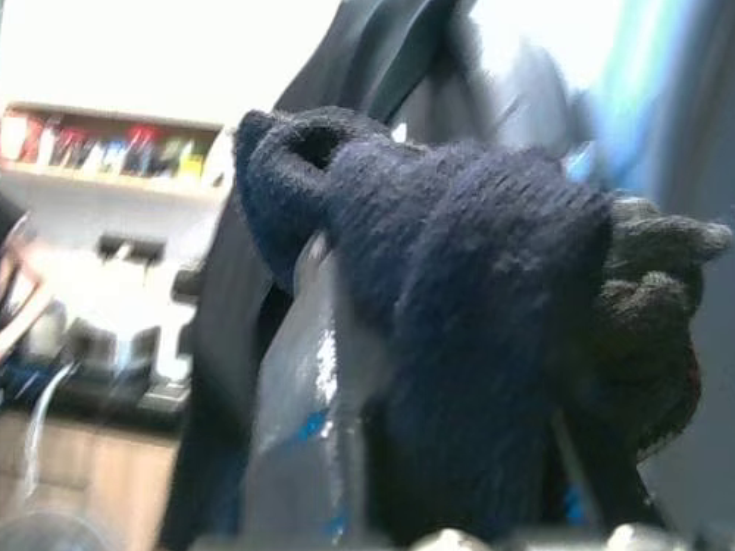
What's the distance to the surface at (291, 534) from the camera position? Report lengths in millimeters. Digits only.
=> 70
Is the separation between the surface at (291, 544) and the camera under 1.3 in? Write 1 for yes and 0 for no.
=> 0
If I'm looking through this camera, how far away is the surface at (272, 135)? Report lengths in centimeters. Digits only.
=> 9.4
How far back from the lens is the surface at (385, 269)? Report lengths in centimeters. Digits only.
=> 6.2
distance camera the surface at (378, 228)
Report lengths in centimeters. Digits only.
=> 6.3
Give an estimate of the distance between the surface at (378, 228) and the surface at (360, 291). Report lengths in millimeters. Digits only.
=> 7
